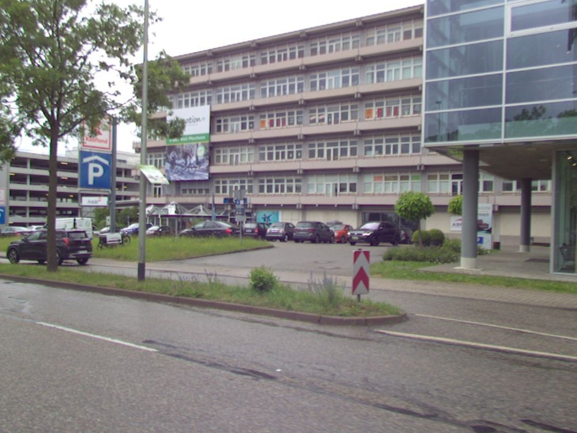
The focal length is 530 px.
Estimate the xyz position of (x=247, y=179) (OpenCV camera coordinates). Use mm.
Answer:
(-5733, -4979, 72695)

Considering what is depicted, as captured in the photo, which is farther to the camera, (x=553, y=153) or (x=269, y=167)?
(x=269, y=167)

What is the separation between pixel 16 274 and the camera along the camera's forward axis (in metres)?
16.6

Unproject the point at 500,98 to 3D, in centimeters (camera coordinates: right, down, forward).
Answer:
(649, -356, 1714)

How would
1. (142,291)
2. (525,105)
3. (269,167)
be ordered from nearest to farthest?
(142,291) → (525,105) → (269,167)

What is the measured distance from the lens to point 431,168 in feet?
197

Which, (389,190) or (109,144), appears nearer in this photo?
(109,144)

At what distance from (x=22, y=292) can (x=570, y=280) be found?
49.8 feet

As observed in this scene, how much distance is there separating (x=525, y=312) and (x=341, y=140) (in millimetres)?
56108

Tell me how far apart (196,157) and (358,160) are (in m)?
24.1

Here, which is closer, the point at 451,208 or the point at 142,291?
the point at 142,291

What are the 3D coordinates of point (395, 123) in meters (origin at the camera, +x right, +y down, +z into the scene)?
(11.86, -10.21, 61.19)

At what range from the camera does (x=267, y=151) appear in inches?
2808

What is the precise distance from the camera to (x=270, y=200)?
69372 millimetres

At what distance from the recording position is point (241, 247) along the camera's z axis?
27840 mm

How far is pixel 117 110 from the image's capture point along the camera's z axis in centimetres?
1487

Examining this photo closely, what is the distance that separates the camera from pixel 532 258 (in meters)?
25.6

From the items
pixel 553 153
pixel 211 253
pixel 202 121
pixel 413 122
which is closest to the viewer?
pixel 553 153

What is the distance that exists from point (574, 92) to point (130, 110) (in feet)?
45.0

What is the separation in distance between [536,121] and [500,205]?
4041 cm

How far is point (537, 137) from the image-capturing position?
16720 mm

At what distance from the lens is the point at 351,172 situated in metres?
64.8

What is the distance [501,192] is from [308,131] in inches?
908
